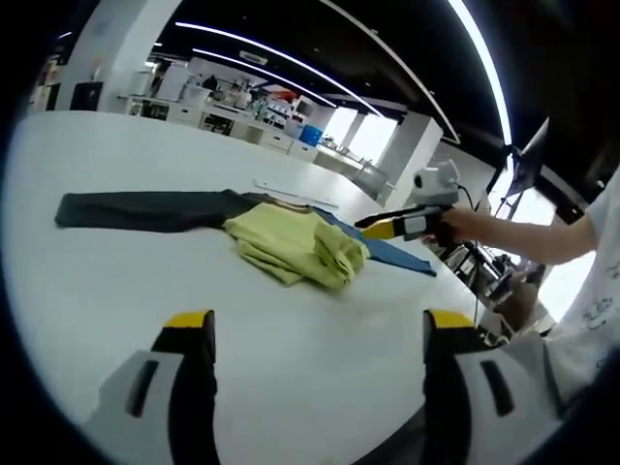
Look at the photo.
At what distance from the camera does the spot at (338, 120) appear? No need to be exact. Say it as you would aloud. Six hundred ten centimetres.
When you look at this photo, can you tell me which of the two, the spot at (240, 274) or the spot at (453, 144), is positioned farther away from the camera that took it? The spot at (453, 144).
For this image, determine the depth of the spot at (282, 115). No need to be exact. Say it as you would aloud. Five hundred thirty-eight centimetres.
Between the spot at (217, 77) and the spot at (371, 58), which is nearer the lens? The spot at (371, 58).
What depth does the camera see the spot at (193, 105) at? No need to be exact. Say it as you would aloud. One hundred sixty-two centimetres.
Let me check the distance from the spot at (371, 58) to the spot at (453, 144). No need to be exact. Say it as you would aloud. Three hundred ten centimetres.
